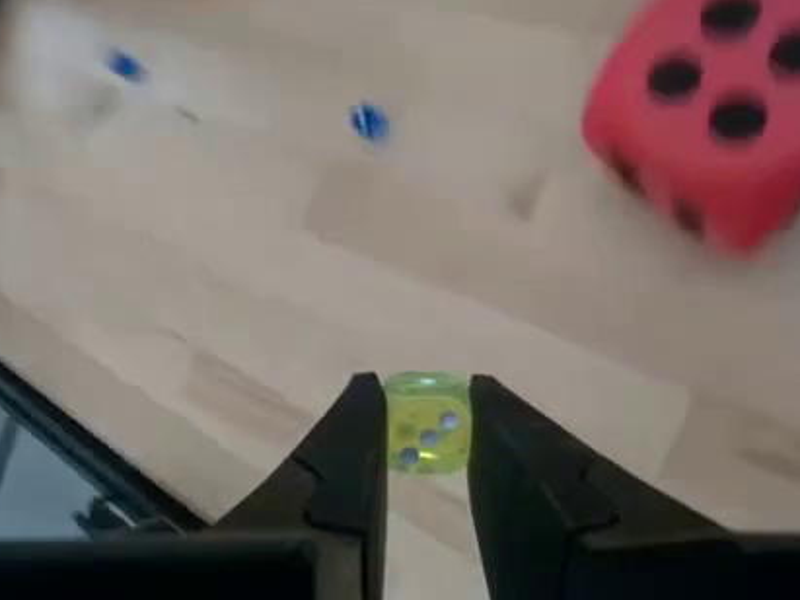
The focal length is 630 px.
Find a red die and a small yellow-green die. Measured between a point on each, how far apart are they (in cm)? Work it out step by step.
Red die: at (756, 75), depth ~ 19.8 cm
Small yellow-green die: at (427, 396), depth ~ 10.3 cm
Offset in the image plane ~ 14.2 cm
Depth offset = 19.8 - 10.3 = 9.5 cm
Distance = sqrt(offset in the image plane**2 + depth offset**2) = sqrt(14.2**2 + 9.5**2) = 17.1 cm
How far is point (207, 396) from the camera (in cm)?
39.8
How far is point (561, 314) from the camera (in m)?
0.296
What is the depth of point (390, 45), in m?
0.358
